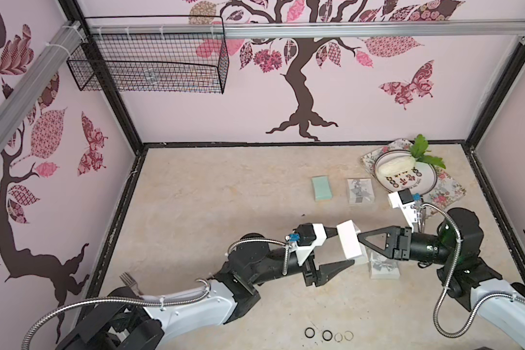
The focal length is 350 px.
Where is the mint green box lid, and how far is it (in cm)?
(321, 190), 107.4 cm
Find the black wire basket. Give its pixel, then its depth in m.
(165, 54), 0.969 m
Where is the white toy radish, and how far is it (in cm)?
(418, 151), 116.1 cm
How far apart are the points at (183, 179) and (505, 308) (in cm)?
92.9
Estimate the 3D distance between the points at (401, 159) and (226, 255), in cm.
61.1
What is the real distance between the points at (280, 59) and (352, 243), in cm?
61.6
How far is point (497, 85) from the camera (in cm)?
108.6
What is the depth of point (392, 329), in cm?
84.0
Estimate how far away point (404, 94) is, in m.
1.153
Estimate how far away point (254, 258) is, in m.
0.599
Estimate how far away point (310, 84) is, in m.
1.118
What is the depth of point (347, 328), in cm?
84.5
